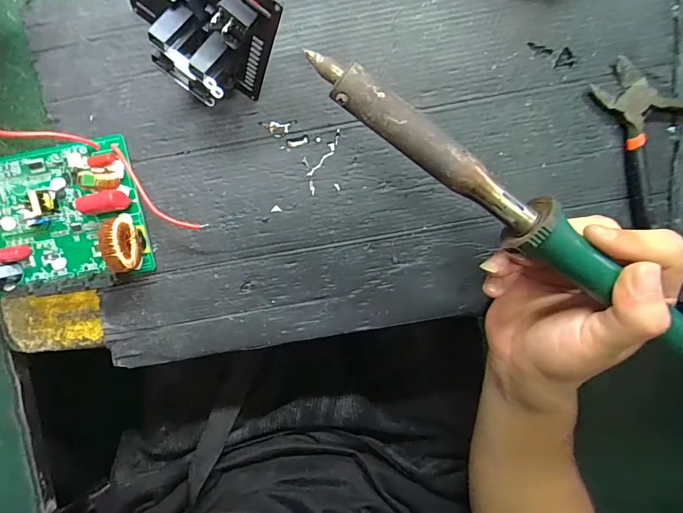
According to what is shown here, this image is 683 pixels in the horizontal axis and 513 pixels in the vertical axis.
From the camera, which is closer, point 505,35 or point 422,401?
point 505,35

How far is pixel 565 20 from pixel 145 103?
0.922 feet

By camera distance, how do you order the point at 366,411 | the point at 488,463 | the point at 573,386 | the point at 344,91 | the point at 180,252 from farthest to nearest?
the point at 366,411, the point at 488,463, the point at 180,252, the point at 573,386, the point at 344,91

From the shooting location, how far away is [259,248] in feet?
0.974

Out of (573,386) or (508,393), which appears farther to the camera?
(508,393)

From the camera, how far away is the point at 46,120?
0.888 feet

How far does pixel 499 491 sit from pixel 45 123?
443 millimetres

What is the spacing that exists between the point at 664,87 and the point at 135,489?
0.550m

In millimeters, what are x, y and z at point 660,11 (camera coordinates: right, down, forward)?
(204, -158, 291)

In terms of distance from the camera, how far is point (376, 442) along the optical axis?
39.9 cm

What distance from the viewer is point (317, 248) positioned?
29.9 cm

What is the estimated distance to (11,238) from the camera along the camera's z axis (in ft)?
0.914

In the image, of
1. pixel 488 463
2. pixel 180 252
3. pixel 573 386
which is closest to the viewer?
pixel 573 386

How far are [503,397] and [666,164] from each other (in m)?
0.197

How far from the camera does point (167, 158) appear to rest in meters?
0.282

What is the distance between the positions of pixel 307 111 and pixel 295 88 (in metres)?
0.017

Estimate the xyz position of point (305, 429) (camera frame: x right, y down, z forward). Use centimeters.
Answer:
(-3.5, 16.2, 39.0)

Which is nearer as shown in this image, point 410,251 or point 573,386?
point 573,386

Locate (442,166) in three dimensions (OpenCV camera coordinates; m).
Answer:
(0.048, -0.044, 0.210)

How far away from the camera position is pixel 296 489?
14.26 inches

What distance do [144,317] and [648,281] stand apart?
0.999 ft

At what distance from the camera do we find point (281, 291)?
30.2cm

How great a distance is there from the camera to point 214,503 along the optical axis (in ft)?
1.190
